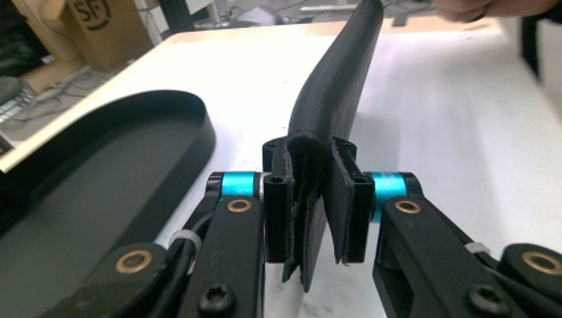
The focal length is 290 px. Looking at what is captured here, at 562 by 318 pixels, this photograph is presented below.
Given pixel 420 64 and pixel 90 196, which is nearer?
pixel 90 196

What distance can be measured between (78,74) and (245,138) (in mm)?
2635

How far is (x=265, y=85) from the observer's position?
0.344 meters

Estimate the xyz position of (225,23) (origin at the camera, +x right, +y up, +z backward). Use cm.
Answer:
(-46.8, 115.1, -242.6)

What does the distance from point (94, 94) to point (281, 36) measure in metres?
0.293

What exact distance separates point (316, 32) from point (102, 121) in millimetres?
327

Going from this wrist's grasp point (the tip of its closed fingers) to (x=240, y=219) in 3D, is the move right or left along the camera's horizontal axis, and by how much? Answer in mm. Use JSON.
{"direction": "left", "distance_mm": 19}

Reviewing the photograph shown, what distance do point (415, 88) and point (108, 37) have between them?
2.482 meters

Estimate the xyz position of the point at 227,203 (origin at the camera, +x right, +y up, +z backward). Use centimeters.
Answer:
(-1.4, -1.2, -7.7)

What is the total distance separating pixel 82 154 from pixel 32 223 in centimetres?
8.1

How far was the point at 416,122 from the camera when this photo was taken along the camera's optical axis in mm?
253

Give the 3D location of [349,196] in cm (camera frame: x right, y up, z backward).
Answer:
(1.9, -1.0, -7.9)

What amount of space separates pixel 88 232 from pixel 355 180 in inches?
8.82

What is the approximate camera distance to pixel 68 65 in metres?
2.259

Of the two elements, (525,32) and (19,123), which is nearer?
(525,32)

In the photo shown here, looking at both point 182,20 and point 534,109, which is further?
point 182,20

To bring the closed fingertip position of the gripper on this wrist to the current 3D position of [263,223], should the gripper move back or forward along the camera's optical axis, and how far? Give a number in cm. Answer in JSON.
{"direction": "back", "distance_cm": 4.4}

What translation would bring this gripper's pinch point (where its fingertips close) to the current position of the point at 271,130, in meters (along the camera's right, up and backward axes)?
(-0.019, 0.035, -0.164)

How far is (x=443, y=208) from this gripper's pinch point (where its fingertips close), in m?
0.123

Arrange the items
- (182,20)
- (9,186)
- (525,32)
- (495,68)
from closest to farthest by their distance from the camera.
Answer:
(9,186), (495,68), (525,32), (182,20)

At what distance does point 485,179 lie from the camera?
0.648 ft

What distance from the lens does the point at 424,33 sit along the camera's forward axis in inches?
15.16

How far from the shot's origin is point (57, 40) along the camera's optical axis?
85.53 inches

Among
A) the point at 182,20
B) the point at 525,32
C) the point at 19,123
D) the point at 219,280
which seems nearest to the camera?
the point at 219,280

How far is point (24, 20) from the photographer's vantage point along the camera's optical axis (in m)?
2.030

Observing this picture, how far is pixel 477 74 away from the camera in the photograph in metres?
0.293

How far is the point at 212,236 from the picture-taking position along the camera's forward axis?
64mm
